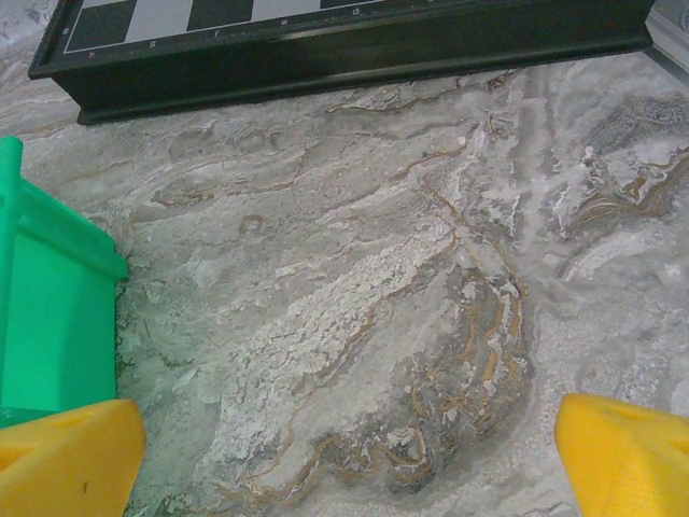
1. Which is further off, the checkered board at <323, 54> or pixel <384, 354>?
A. pixel <384, 354>
B. the checkered board at <323, 54>
B
2. How far does pixel <62, 315> lie from the point of view of this shot?
A. 289 millimeters
B. 73 millimeters
C. 182 millimeters
D. 115 millimeters
C
3. Is pixel <111, 483> at a shallower depth than pixel <458, 111>?
A. No
B. Yes
B
4. depth from camera for pixel <42, 80>
A. 317 millimeters
B. 164 millimeters
C. 612 millimeters
D. 85 millimeters
A
5. How far does the camera sit from pixel <340, 44>?
A. 234 millimeters
B. 56 millimeters
C. 27 millimeters
D. 114 millimeters
A
6. How far from the camera would you say pixel <599, 430> is?
A. 79 millimeters
B. 50 millimeters
A
